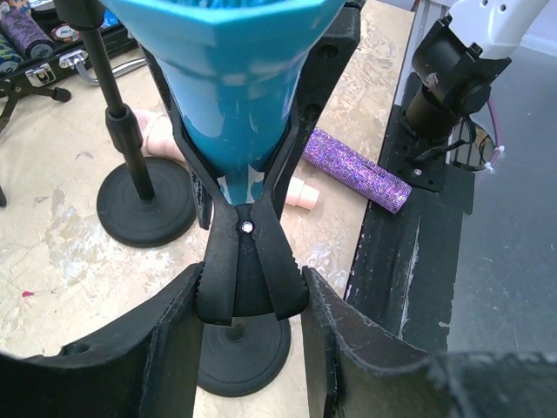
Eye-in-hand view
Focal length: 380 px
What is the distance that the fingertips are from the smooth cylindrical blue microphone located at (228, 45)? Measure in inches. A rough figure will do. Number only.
4
